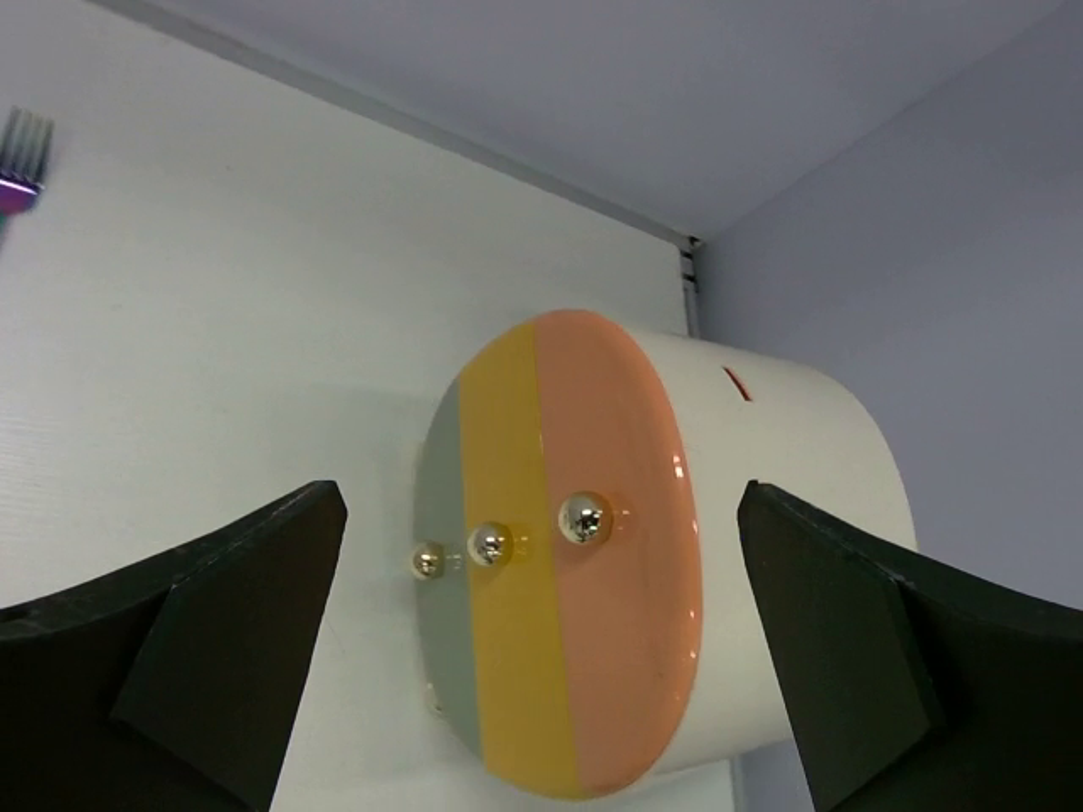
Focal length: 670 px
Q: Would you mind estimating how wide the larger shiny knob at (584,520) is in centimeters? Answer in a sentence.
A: The estimated width of the larger shiny knob at (584,520) is 2 centimetres.
